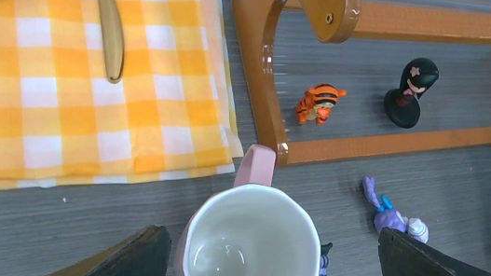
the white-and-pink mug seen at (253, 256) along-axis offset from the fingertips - 65 mm
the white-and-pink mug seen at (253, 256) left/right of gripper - Left
